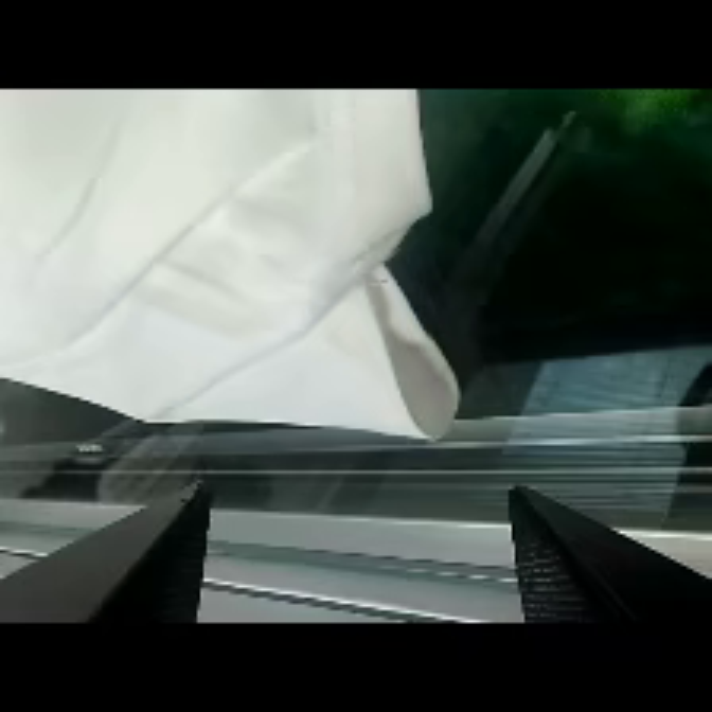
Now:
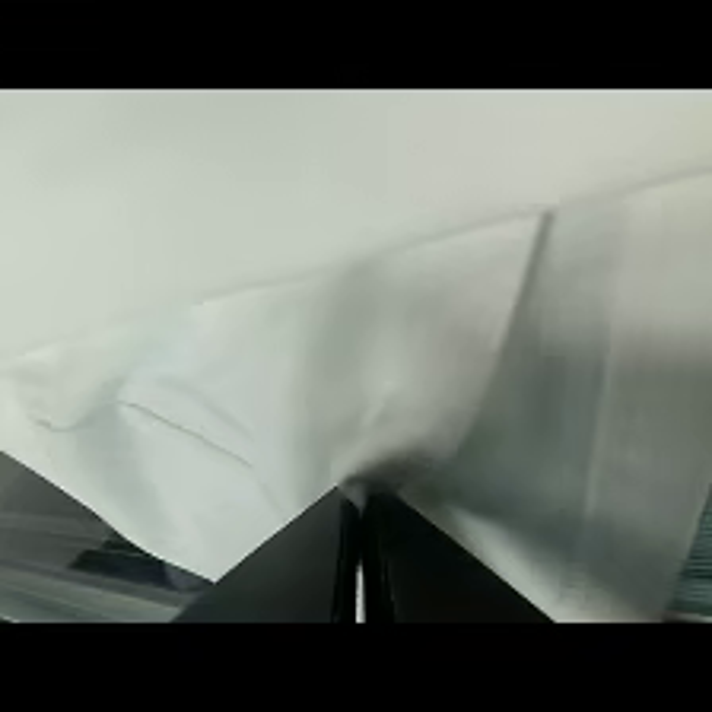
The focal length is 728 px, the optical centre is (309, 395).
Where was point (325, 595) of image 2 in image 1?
on the gripper
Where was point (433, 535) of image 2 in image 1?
on the gripper
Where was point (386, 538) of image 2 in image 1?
on the gripper
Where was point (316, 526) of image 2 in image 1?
on the gripper
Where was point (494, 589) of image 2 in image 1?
on the gripper
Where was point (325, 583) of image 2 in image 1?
on the gripper
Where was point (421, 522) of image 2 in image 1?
on the gripper
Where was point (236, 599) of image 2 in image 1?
on the gripper
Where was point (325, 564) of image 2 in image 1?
on the gripper
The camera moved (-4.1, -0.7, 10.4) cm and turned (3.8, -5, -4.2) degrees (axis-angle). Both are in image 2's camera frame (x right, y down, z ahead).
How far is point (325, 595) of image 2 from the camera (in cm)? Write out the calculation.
Same point in image 1: it moves with the camera, so can't triangulate
Depth: about 10.8 cm
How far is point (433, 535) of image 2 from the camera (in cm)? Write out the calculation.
Same point in image 1: it moves with the camera, so can't triangulate
Depth: about 13.1 cm
